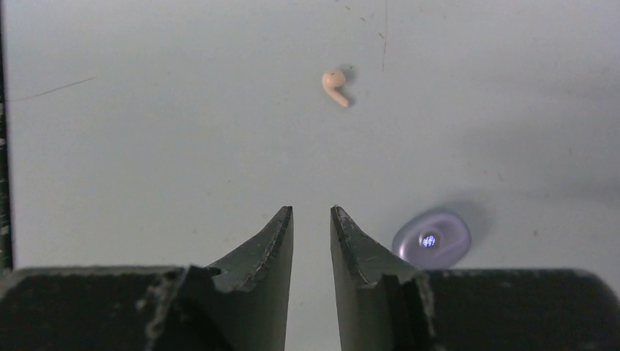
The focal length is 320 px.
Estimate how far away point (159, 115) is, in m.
0.260
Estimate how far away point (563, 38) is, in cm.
25.3
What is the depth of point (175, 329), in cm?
3.4
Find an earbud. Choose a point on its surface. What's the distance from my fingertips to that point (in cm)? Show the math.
Where the fingertips would meet: pixel (311, 213), depth ~ 14.9 cm
Earbud: pixel (334, 80), depth ~ 25.2 cm
Forward = object depth - fingertip depth = 25.2 - 14.9 = 10.3 cm
Right of the fingertips ~ 1.8 cm
Down from the fingertips ~ -9.5 cm
Distance = sqrt(forward**2 + right**2 + down**2) = sqrt(10.3**2 + 1.8**2 + (-9.5)**2) = 14.1 cm
